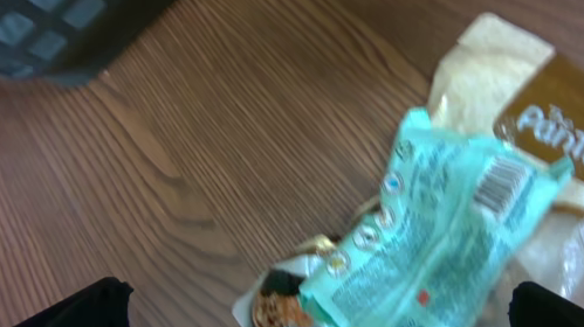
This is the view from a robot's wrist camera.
> To carry the black-and-white barcode over to the green packet located at <396, 292>, should the arm head toward the right side of the frame?
A: no
B: yes
A
> If a scanner read this picture from top to bottom, which of the green packet located at <396, 292> or the black-and-white barcode would get scanned first?
A: the green packet
B: the black-and-white barcode
B
> Drag the black-and-white barcode horizontally toward the nearest side edge of the frame. Which of its sides is at the back, right or left?
A: left
B: right
A
> In a per-half count of items, which half's total, left or right, does the green packet located at <396, 292> add to?
A: right
B: left
A
